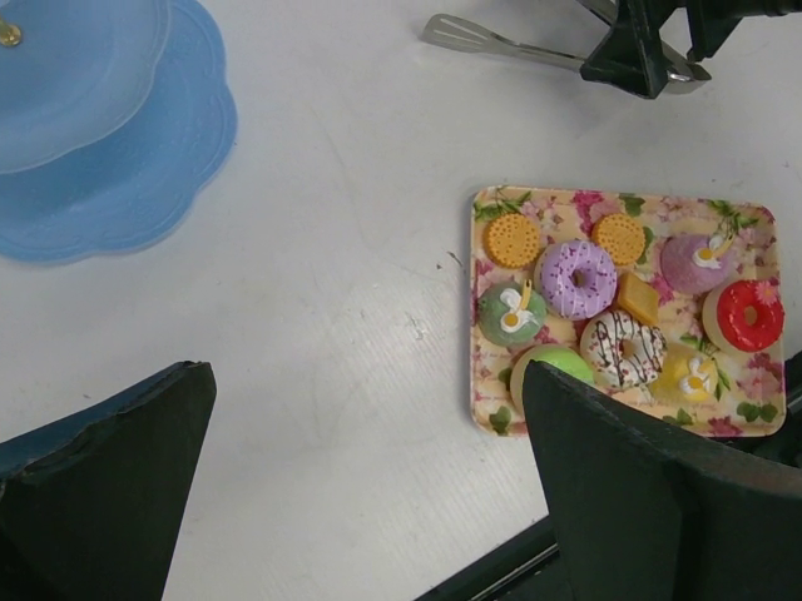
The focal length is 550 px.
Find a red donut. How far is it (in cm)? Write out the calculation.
Position in the image: (743, 316)
Edges: (702, 316), (783, 316)
Apparent size = 783 - 702 = 81 px
Physical size ≈ 6.7 cm
Distance from the camera = focal length · physical size / apparent size = 550 · 6.7 / 81 = 45.5 cm
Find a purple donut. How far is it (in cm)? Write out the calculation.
Position in the image: (574, 268)
Edges: (560, 243), (596, 314)
Apparent size = √((596 - 560)² + (314 - 243)²) = 80 px
Physical size ≈ 6.6 cm
Distance from the camera = focal length · physical size / apparent size = 550 · 6.6 / 80 = 45.4 cm
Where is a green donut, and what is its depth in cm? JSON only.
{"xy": [493, 307], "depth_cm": 44.6}
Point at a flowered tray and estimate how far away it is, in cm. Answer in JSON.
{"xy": [747, 410], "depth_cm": 49.6}
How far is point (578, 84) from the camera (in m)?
0.504
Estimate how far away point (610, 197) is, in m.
0.485
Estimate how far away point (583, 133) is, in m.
0.501
